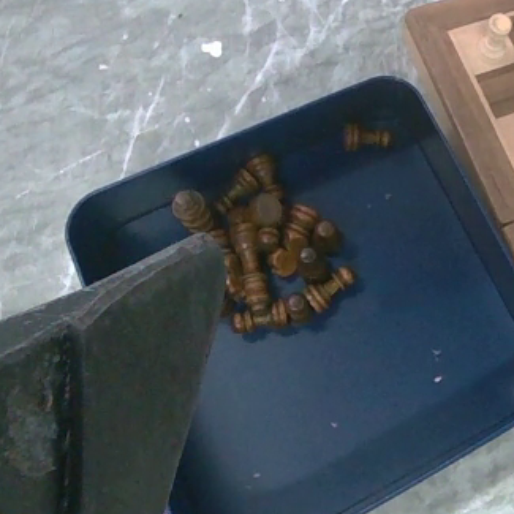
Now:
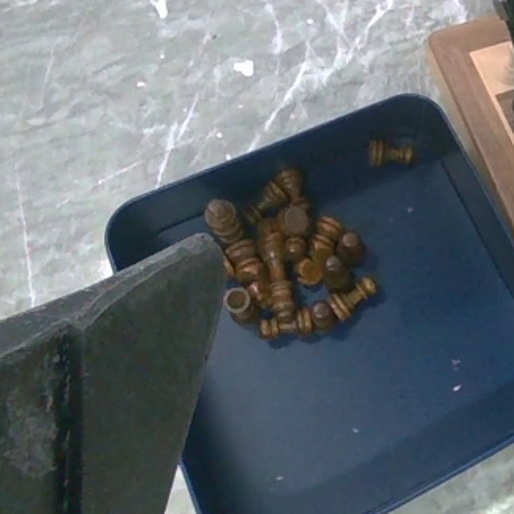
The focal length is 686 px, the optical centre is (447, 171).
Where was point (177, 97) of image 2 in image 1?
[142, 80]
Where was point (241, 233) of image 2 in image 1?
[211, 223]
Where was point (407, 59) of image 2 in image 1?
[383, 38]
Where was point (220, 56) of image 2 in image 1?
[187, 36]
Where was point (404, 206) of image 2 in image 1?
[381, 192]
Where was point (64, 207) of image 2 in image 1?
[24, 199]
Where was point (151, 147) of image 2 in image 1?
[115, 134]
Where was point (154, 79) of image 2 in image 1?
[117, 62]
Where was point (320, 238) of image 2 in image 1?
[294, 227]
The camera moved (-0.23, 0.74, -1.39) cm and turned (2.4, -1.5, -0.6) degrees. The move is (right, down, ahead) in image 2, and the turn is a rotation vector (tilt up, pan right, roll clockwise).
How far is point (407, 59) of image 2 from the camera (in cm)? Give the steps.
In image 1: (383, 38)
Lens distortion: small
Without the rotation = (383, 38) rotated by (-2.4, 1.5, 0.6) degrees = (403, 67)
Parallax in y = 67 − 59 = 8 px, too small to triangulate
Depth ≈ 45.0 cm
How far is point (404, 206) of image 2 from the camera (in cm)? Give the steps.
In image 1: (381, 192)
Lens distortion: small
Without the rotation = (381, 192) rotated by (-2.4, 1.5, 0.6) degrees = (399, 220)
Parallax in y = 220 − 206 = 14 px
Pixels from centre = 220 − 171 = 49 px
Depth = (focal length × move down − pixels from centre × move ahead) ÷ parallax = (686 × 0.74 − 49 × (-1.39)) ÷ 14 = (507.64 − (-68.11)) ÷ 14 = 575.75 ÷ 14 = 41.1 cm
